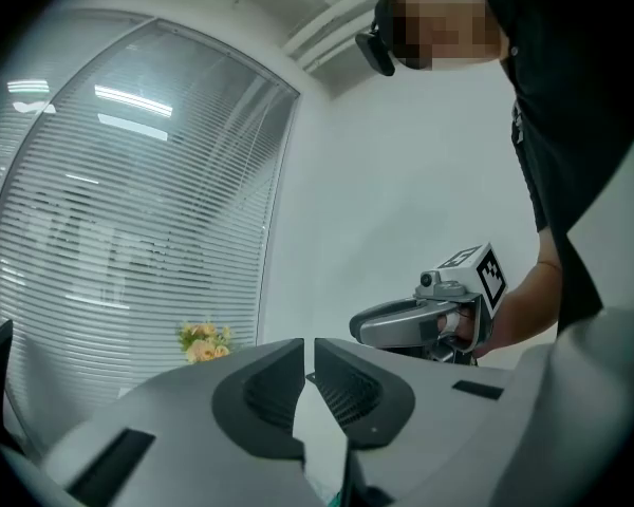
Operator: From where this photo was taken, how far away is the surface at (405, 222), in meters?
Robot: Maybe 0.581 m.
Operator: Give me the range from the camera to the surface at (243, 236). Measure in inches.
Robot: About 23.6 in from the camera.
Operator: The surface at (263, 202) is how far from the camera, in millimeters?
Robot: Its depth is about 672 mm.
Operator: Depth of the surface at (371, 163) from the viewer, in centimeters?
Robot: Roughly 72.0 cm.
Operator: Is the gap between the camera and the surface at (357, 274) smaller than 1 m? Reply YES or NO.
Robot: YES
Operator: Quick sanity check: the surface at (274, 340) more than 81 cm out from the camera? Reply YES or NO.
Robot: NO
